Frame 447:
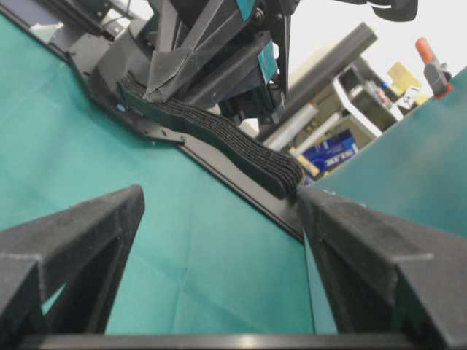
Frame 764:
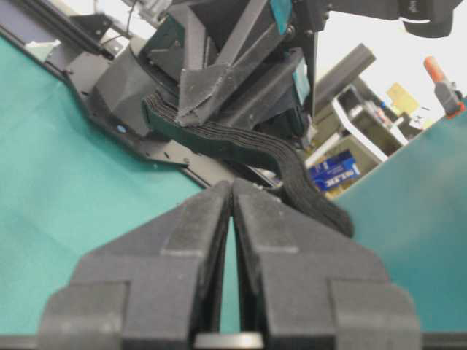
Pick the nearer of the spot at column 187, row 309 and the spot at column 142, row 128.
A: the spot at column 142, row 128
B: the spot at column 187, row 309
B
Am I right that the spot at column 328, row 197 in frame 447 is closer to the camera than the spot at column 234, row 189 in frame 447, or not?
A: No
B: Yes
B
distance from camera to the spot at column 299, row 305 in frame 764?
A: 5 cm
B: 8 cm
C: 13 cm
B
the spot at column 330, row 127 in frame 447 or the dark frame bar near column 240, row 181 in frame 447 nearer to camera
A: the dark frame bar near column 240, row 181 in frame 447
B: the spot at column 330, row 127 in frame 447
A
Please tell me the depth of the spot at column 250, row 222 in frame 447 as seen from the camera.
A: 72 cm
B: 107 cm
A
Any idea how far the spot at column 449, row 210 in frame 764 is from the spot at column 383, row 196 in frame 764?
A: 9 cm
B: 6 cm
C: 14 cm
C
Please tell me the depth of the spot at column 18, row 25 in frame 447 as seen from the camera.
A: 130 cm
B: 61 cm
B
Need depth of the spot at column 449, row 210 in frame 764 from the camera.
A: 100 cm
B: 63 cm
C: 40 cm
B
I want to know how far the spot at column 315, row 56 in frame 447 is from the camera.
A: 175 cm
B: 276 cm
B
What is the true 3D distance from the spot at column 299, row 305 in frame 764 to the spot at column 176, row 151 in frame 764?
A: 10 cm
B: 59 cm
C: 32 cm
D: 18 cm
B
